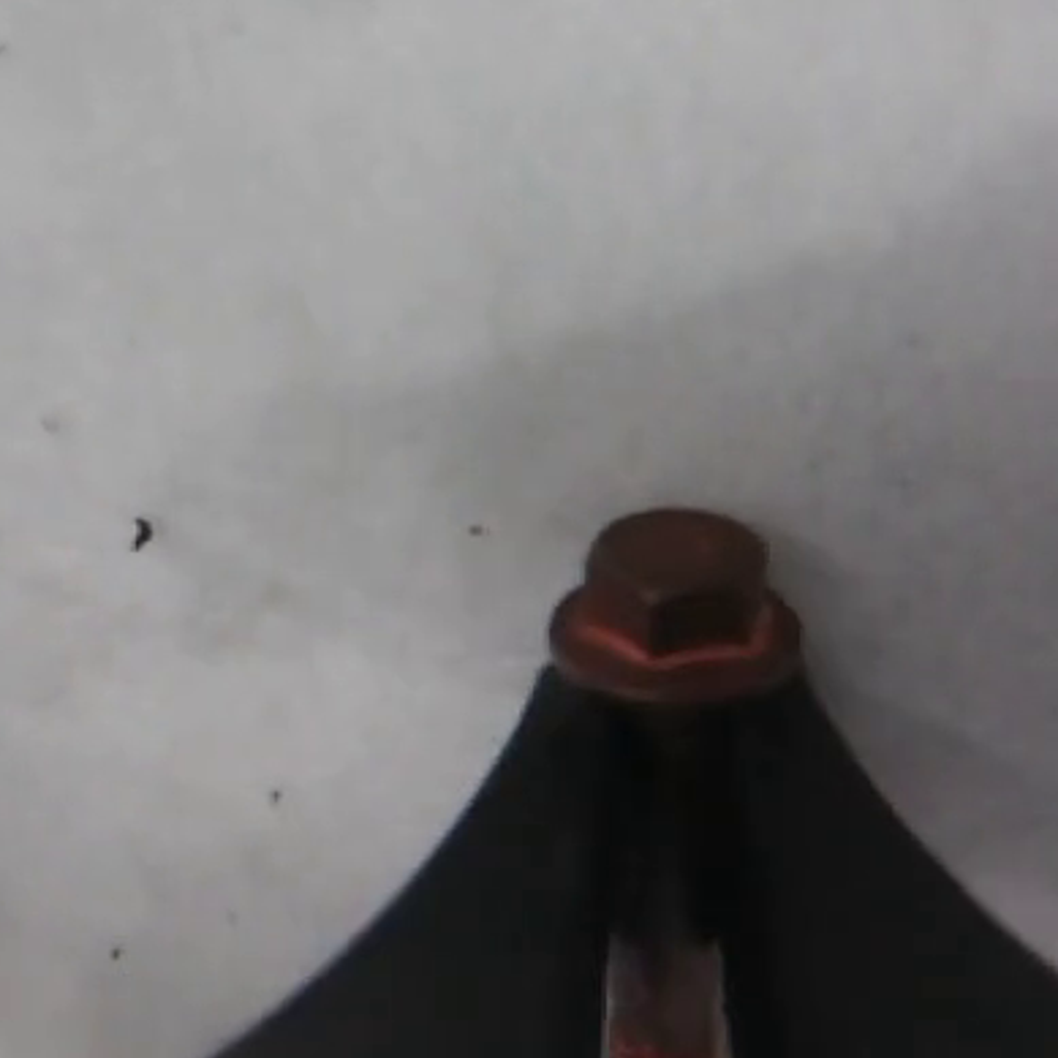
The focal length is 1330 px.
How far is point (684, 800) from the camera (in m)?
0.106
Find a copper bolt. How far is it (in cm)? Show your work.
Pixel: (673, 618)
Edges: (558, 606), (787, 606)
Size in the image = 787 − 558 = 229 px
Actual size ≈ 1.9 cm
Distance = focal length × actual size ÷ size in the image = 1330 × 1.9 ÷ 229 = 11.0 cm
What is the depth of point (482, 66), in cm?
10.8
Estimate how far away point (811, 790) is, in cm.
9.4
